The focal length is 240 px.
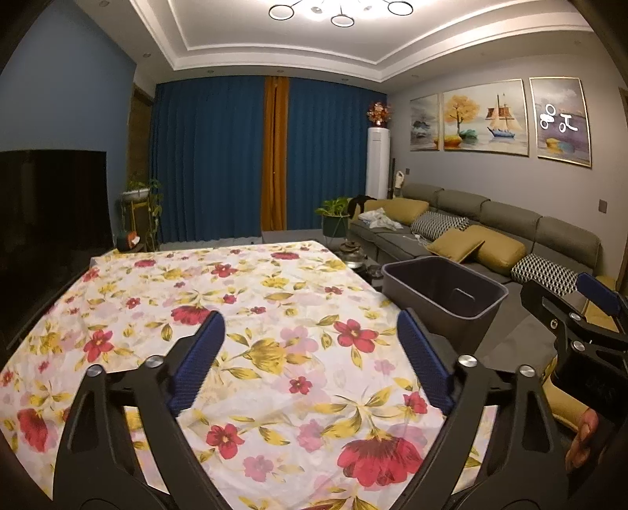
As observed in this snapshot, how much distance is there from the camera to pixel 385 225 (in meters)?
2.498

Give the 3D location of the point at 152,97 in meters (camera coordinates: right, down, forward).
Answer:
(-2.253, -2.163, 2.305)

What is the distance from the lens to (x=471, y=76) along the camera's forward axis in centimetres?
168.3

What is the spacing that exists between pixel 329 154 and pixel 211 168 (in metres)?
1.748

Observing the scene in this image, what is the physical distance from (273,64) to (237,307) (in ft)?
10.596

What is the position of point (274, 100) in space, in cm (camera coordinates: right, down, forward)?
(-52.3, -215.7, 293.9)

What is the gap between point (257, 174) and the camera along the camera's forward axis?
126.54 inches

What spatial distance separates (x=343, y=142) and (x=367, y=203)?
111.5 centimetres

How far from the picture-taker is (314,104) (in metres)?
3.101

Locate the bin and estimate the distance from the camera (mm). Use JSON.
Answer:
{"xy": [444, 286], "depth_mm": 545}

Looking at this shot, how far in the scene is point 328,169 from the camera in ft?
11.381

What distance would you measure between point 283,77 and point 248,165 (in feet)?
4.802

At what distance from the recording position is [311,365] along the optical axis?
29.1 cm

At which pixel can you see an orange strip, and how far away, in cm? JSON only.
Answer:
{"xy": [275, 157], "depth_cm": 320.4}

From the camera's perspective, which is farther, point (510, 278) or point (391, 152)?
point (391, 152)

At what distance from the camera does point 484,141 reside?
181.9cm

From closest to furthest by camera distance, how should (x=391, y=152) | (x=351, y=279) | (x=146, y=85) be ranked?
(x=351, y=279)
(x=146, y=85)
(x=391, y=152)

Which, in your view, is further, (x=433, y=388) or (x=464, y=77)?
(x=464, y=77)

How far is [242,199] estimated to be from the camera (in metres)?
3.262
